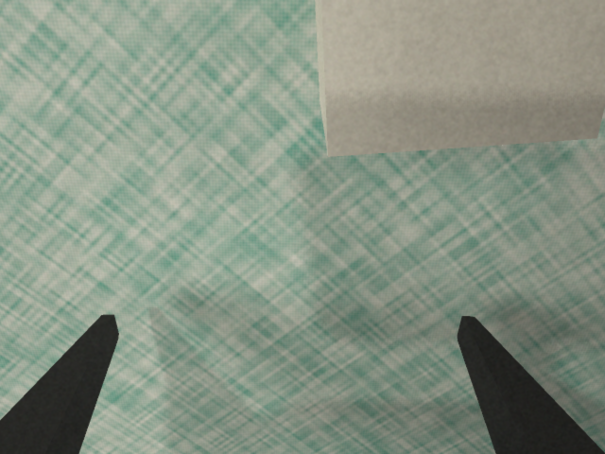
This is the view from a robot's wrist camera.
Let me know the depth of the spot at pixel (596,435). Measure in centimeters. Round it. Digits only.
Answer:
14
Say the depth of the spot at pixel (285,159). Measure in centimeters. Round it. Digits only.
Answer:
10
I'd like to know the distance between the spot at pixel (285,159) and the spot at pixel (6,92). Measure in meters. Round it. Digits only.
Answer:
0.05
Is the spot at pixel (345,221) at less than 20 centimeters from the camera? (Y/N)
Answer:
Y
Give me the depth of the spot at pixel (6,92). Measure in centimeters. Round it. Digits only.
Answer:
9
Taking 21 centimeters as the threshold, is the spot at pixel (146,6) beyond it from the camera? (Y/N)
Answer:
N
